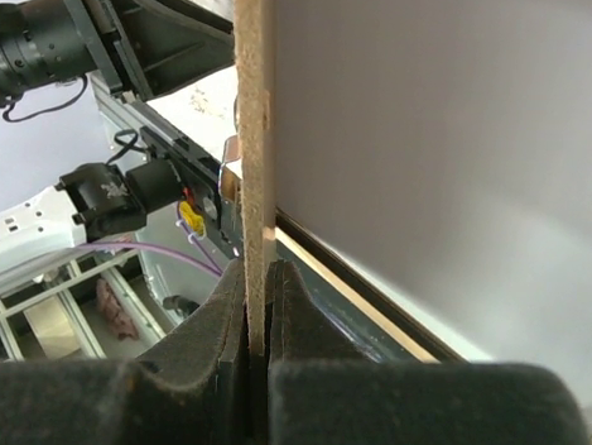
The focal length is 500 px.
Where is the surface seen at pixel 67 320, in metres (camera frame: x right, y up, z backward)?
(-1.313, -0.561, -2.829)

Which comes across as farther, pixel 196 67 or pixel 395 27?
pixel 196 67

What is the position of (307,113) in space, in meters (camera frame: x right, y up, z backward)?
(0.009, 0.084, -0.379)

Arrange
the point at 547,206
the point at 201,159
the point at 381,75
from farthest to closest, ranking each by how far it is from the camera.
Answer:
the point at 201,159 → the point at 381,75 → the point at 547,206

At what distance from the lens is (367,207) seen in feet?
1.223

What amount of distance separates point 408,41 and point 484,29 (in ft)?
0.157

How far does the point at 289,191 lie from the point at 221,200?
0.518 feet

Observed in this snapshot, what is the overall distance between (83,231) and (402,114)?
0.409 meters

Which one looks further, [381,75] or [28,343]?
[28,343]

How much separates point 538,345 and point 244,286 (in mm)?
251

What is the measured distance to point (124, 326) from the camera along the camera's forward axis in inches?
116.35

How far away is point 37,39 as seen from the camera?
1.039 feet

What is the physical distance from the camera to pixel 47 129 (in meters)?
0.813

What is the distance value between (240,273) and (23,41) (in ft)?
0.931

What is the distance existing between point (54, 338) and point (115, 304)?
0.371 meters

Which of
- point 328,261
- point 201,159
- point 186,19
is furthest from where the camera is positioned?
point 201,159

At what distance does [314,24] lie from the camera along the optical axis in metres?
0.328

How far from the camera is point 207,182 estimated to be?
0.592 m

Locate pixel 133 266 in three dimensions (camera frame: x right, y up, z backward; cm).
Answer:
(-98.2, -26.1, -297.6)

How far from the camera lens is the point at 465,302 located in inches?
13.18

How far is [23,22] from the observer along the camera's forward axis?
31.3 centimetres

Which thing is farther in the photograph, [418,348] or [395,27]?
[418,348]

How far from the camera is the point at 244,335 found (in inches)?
3.56
